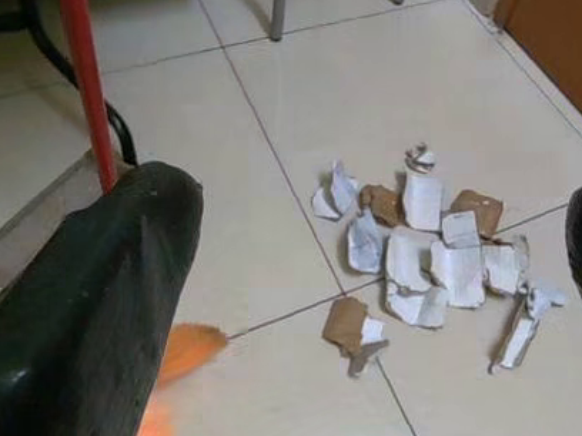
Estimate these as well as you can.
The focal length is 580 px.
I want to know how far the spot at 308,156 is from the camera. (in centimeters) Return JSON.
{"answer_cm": 102}
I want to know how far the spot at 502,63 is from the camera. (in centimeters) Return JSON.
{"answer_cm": 116}
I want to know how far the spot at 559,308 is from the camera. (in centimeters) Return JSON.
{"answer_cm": 88}
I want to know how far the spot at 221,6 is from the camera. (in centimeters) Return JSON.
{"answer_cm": 121}
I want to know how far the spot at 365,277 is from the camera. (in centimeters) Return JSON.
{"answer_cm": 90}
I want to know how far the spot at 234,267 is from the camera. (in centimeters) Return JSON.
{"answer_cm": 91}
